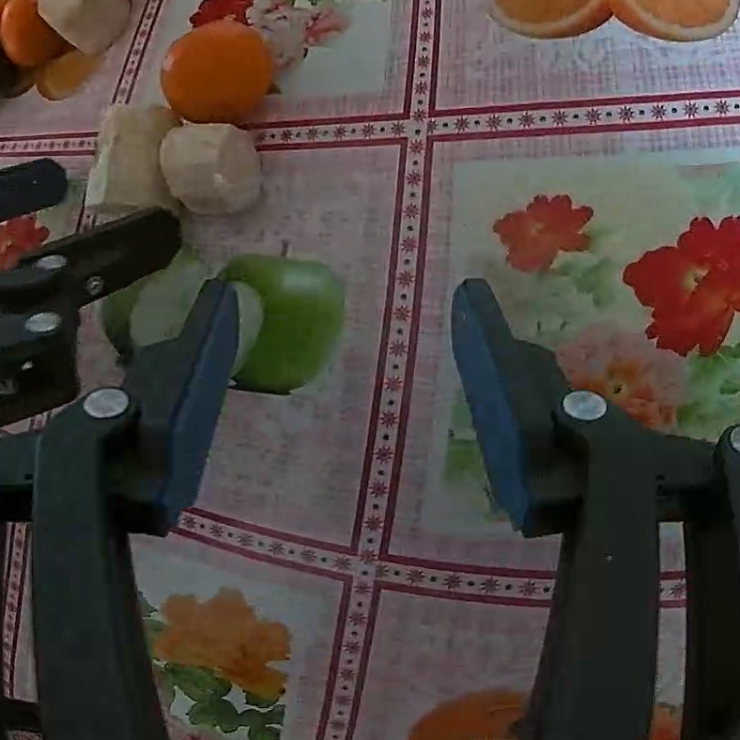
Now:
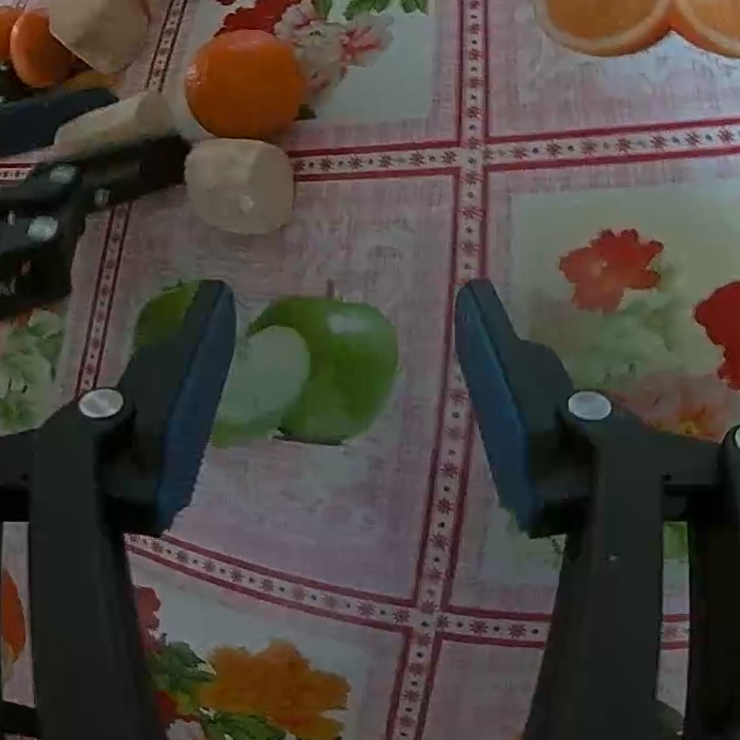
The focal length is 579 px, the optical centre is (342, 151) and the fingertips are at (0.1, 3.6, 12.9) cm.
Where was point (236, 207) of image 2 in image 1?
[208, 184]
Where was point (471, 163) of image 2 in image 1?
[417, 134]
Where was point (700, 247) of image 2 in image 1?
[631, 213]
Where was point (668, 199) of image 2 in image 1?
[601, 168]
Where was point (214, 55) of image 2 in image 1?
[189, 46]
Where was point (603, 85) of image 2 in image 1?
[544, 64]
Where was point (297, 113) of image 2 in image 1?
[263, 91]
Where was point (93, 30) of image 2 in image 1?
[79, 14]
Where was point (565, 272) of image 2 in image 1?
[501, 234]
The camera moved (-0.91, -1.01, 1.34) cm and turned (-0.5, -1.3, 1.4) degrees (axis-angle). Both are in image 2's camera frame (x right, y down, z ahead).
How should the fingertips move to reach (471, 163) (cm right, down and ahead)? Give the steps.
In image 1: (417, 134)
Lens distortion: small
With the camera's turn undone = (417, 134) rotated by (0.5, 1.3, -1.4) degrees = (430, 127)
Parallax in x = 430 - 471 = -41 px
Pixels from centre = 430 - 342 = 88 px
Depth = (focal length * move right - pixels from centre * move ahead) / parallax = (579 * (-0.91) - 88 * 1.34) / (-41) = (-526.89 - 117.92) / (-41) = -644.81 / (-41) = 15.7 cm
Right of the camera = (x - centre x) * depth / focal length = (471 - 342) * 15.7 / 579 = 3.5 cm
Down from the camera = (y - centre y) * depth / focal length = (163 - 151) * 15.7 / 579 = 0.3 cm
From the fingertips = (right, down, depth) - fingertips = (3.5, 0.3, 15.7) - (0.1, 3.6, 12.9) = (3.4, -3.3, 2.8) cm
Between the fingers? no
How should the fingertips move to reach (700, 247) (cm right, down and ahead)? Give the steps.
In image 1: (631, 213)
Lens distortion: too large to triangulate
Depth ≈ 11.9 cm
Right of the camera ≈ 8.6 cm
Down from the camera ≈ 2.3 cm
From the fingertips = (right, down, depth) - fingertips = (8.6, 2.3, 11.9) - (0.1, 3.6, 12.9) = (8.5, -1.3, -1.0) cm
Between the fingers? no
